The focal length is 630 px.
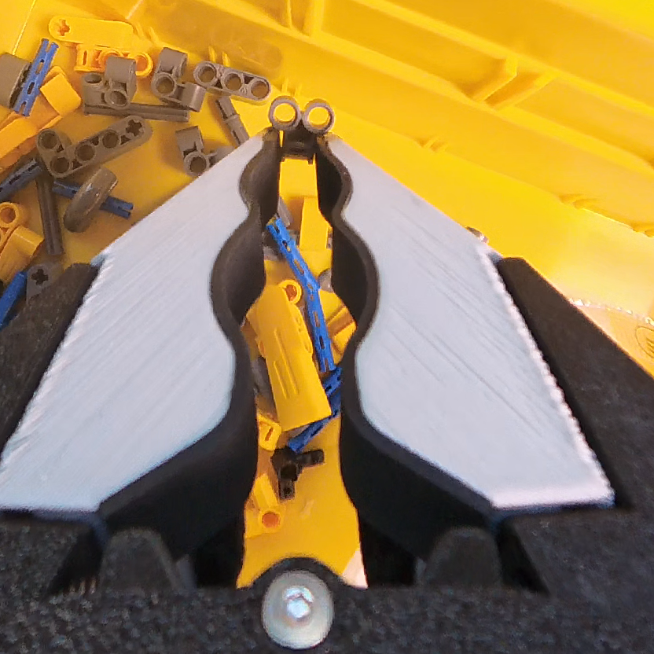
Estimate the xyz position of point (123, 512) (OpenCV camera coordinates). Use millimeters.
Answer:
(-20, 17, 67)

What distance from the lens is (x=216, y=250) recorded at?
0.10 meters

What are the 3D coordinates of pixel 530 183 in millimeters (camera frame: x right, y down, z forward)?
(61, -45, 188)

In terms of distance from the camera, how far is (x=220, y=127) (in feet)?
0.61

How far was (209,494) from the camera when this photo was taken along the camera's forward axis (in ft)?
0.24

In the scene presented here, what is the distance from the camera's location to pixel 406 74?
0.14 meters

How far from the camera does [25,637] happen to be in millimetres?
55

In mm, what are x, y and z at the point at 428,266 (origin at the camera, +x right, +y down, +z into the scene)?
(15, -10, 95)

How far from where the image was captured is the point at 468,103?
0.14m

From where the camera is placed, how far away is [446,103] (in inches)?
5.71

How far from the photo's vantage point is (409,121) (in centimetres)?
17.0

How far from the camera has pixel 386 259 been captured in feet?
0.32
